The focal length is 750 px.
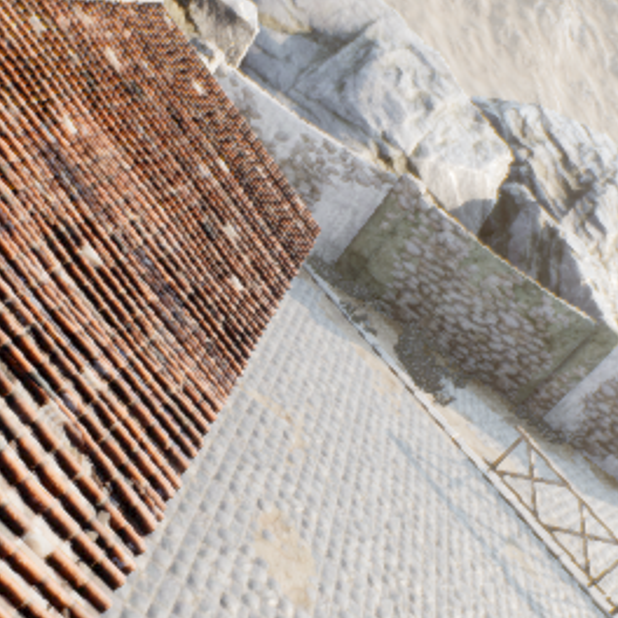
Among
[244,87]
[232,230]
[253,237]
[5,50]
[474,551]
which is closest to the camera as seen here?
[5,50]

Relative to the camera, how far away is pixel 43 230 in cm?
567

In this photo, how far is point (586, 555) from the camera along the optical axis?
1492 cm

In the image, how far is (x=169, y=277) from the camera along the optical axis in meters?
6.93

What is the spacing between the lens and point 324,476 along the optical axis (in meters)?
12.5

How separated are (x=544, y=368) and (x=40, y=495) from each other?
17647 mm

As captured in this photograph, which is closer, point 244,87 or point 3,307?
point 3,307

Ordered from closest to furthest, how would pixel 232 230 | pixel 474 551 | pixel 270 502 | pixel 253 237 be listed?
1. pixel 232 230
2. pixel 253 237
3. pixel 270 502
4. pixel 474 551

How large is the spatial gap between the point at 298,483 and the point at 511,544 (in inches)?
203

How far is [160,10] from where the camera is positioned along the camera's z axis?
1097 centimetres

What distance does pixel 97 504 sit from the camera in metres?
4.72

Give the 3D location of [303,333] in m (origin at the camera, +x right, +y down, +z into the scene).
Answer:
(-0.16, 0.55, 16.25)

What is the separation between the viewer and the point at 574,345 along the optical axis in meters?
19.8

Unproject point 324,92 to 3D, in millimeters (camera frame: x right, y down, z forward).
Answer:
(369, -5786, 20252)

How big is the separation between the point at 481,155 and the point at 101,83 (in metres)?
16.4

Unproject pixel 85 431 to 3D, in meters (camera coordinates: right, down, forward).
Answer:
(-1.48, 0.81, 4.85)

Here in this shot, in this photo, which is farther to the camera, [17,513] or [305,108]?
[305,108]

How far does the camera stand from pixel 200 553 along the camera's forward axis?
30.9 feet

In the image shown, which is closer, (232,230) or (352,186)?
(232,230)

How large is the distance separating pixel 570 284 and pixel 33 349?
1920 cm

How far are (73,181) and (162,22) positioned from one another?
5357 millimetres

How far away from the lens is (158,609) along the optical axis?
8.37 metres

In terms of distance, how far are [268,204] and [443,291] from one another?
404 inches
